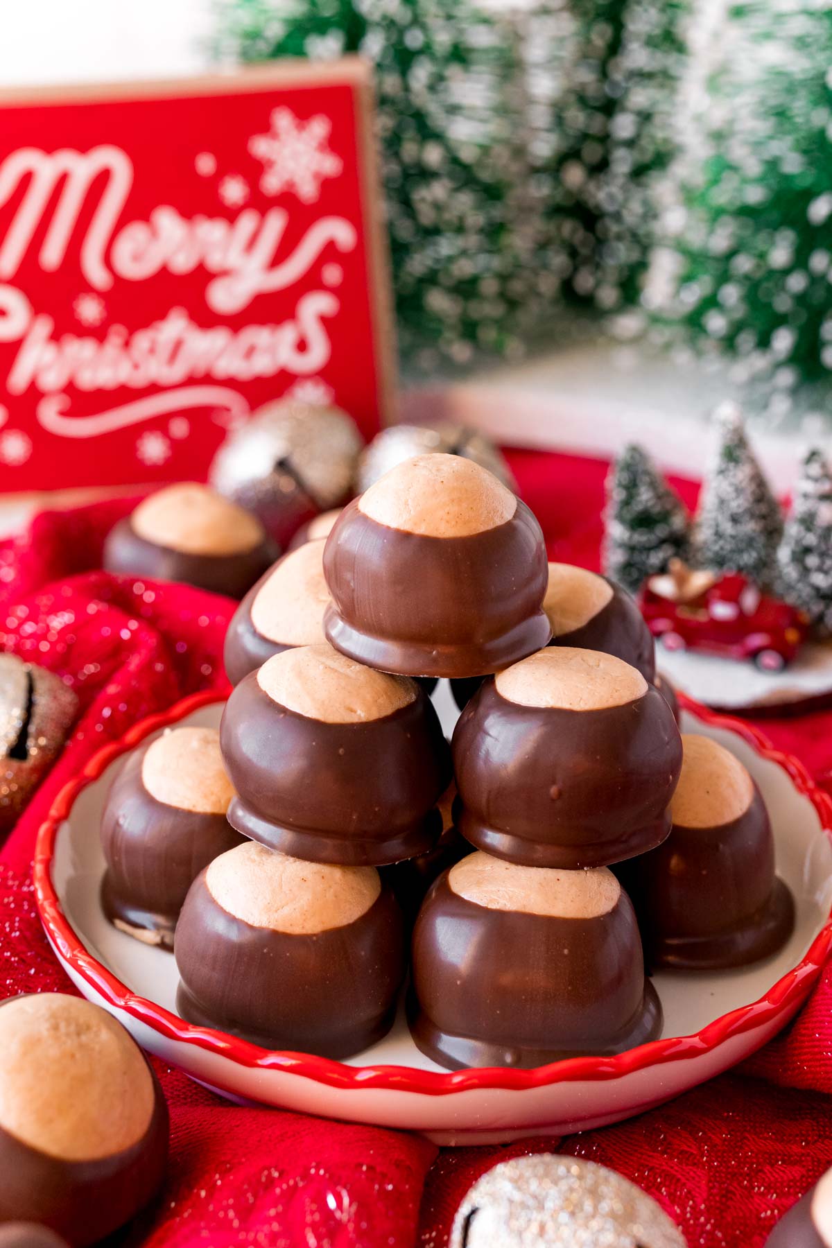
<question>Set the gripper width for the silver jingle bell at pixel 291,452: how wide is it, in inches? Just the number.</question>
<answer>1.2</answer>
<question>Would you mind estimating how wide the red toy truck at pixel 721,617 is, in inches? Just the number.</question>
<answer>0.6</answer>
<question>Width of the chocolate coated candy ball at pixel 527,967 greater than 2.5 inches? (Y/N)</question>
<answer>N</answer>
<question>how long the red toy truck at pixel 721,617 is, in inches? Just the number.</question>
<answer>1.2</answer>
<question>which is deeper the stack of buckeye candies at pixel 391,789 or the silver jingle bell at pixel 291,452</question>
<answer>silver jingle bell</answer>
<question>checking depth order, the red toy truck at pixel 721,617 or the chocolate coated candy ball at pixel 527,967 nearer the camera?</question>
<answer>chocolate coated candy ball</answer>
